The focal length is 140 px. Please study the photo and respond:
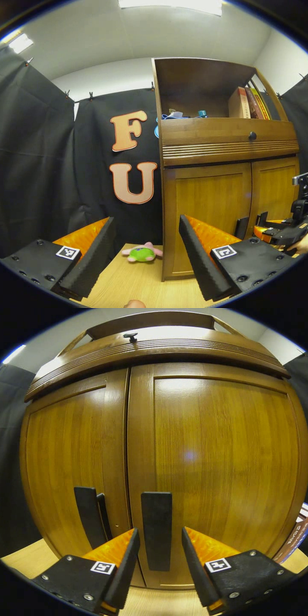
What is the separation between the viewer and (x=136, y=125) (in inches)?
38.63

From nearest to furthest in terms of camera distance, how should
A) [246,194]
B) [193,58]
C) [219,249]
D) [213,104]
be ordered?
[219,249], [246,194], [193,58], [213,104]

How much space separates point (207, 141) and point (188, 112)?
0.513m

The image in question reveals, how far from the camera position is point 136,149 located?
0.944 metres

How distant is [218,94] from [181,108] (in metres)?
0.330

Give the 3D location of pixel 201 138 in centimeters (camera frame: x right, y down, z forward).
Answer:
(13.6, -4.9, 37.4)

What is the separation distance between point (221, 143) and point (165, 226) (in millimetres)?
327

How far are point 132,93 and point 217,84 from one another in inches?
28.44

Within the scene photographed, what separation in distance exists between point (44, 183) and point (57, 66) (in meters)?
2.234

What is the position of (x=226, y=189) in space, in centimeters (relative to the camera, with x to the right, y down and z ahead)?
(21.5, 11.7, 35.4)

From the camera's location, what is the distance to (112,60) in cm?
155.1

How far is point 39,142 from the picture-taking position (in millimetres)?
608

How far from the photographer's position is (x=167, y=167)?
14.94 inches

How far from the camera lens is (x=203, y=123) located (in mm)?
385

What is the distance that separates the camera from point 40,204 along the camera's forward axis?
0.505 meters

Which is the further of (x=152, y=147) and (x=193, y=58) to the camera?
(x=152, y=147)

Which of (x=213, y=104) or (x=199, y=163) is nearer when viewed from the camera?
(x=199, y=163)

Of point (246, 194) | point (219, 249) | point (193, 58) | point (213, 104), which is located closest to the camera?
point (219, 249)

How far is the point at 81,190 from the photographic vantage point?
854mm

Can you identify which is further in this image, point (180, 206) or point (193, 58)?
point (193, 58)

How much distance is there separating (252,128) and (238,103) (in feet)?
0.980

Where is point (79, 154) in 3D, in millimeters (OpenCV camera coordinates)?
(-560, 1, 928)

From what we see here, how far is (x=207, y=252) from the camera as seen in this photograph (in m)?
0.068
